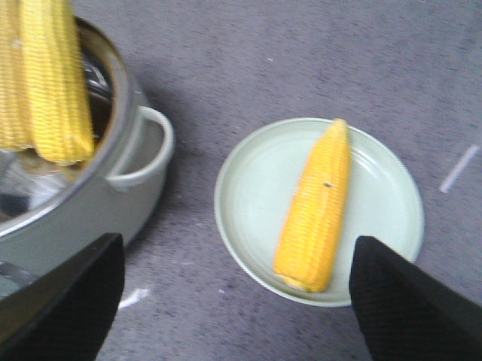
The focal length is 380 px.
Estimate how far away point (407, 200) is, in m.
0.363
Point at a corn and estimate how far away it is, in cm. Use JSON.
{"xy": [305, 255], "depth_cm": 31.8}
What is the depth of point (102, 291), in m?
0.103
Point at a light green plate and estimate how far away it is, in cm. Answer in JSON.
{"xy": [260, 173], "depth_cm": 39.9}
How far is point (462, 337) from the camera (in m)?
0.068
